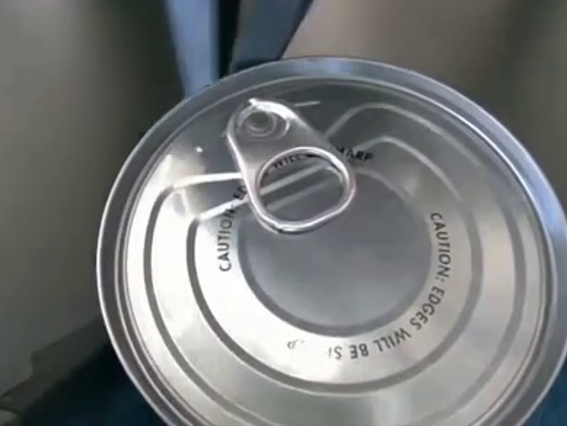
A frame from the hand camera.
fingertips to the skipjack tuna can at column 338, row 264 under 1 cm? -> No
